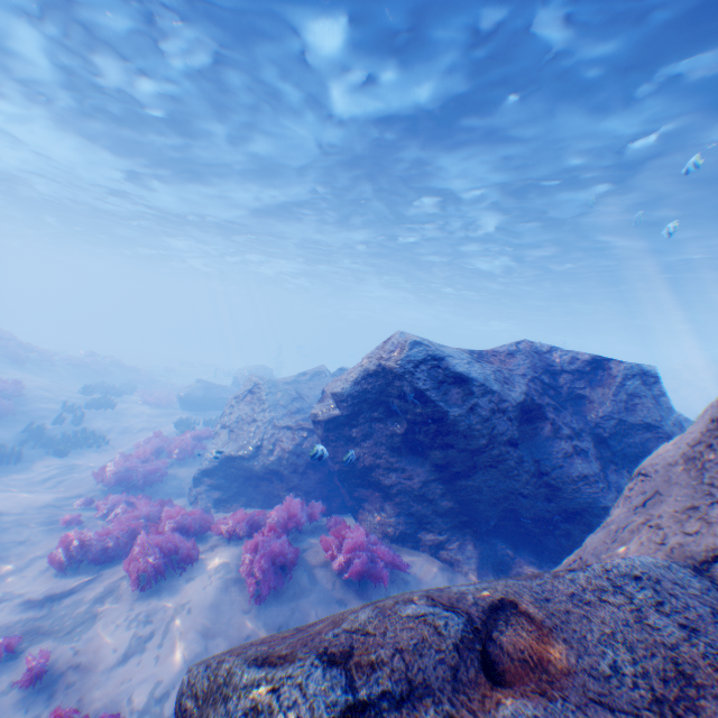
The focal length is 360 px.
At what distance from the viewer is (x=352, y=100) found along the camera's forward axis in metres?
11.4

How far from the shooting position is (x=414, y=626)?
2613 millimetres

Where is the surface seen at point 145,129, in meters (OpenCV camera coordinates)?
(-9.00, -9.66, 15.12)

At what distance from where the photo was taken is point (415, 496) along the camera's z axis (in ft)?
22.4

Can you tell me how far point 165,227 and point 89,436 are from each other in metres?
21.2

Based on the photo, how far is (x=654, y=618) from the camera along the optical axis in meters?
2.57

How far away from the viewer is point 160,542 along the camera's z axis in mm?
6312

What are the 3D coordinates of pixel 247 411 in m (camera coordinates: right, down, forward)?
(-3.50, 1.64, 11.26)

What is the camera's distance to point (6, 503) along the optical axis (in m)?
8.95

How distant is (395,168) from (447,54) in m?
5.97

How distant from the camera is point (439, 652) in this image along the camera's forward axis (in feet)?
8.05

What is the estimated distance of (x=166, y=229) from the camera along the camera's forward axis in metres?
30.8

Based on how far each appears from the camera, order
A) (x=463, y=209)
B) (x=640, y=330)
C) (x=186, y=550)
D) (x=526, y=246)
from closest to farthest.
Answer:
(x=186, y=550)
(x=463, y=209)
(x=526, y=246)
(x=640, y=330)

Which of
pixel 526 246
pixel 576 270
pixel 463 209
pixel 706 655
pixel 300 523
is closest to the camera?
pixel 706 655

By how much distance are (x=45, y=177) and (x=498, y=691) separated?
32.3 m

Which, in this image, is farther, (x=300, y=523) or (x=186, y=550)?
(x=300, y=523)

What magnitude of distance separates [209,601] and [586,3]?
13305mm

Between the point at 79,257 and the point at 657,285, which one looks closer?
the point at 657,285

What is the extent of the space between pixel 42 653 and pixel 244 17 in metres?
13.3

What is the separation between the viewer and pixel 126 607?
5.61 m

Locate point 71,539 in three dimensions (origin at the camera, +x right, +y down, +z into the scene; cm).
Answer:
(-568, 355, 709)

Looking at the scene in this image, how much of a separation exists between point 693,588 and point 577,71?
11.4m

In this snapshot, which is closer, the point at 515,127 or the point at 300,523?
the point at 300,523
